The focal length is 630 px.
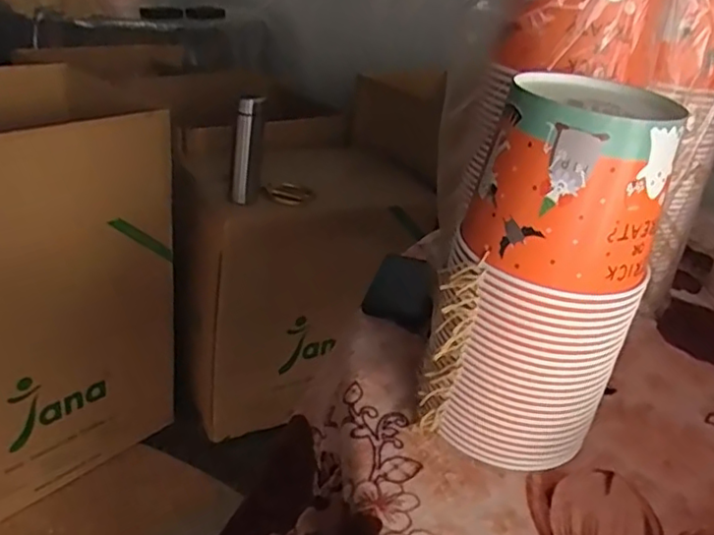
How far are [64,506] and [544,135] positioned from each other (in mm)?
1306

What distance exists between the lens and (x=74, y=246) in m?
1.14

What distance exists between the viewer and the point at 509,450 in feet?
1.91

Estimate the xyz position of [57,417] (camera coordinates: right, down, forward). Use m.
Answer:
(-0.612, 0.306, 1.281)

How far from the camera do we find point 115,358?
1.34m

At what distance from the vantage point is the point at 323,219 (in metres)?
1.42

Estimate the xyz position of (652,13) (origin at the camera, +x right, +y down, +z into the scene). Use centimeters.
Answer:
(27.0, -23.2, 57.4)

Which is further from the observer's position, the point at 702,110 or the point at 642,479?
the point at 702,110

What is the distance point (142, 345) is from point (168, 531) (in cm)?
42.0

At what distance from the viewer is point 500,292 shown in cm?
50.6

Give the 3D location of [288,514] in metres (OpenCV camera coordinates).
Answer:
(-0.074, 0.269, 0.682)

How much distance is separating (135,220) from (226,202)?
0.706 feet

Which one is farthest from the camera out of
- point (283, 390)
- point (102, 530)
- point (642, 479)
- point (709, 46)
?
point (283, 390)

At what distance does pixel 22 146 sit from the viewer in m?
0.94

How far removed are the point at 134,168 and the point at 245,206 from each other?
11.21 inches

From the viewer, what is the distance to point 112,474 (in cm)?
140.8

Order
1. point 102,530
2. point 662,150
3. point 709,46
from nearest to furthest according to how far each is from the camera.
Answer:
point 662,150
point 709,46
point 102,530

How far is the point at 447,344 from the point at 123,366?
40.73 inches

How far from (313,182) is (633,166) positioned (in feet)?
4.50

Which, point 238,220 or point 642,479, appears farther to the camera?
point 238,220

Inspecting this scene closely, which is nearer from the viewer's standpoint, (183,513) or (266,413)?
(183,513)

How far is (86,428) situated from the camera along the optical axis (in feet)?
4.40

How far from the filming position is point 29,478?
126.8 cm
